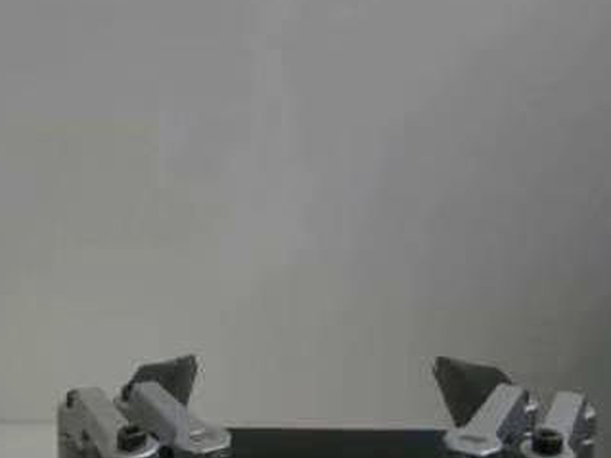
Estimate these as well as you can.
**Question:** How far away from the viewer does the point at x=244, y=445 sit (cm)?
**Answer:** The point at x=244, y=445 has a depth from the camera of 16.4 centimeters.

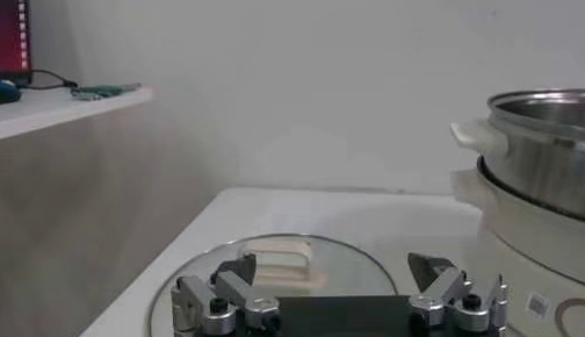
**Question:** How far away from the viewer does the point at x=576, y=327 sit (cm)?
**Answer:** The point at x=576, y=327 has a depth from the camera of 30.1 centimeters.

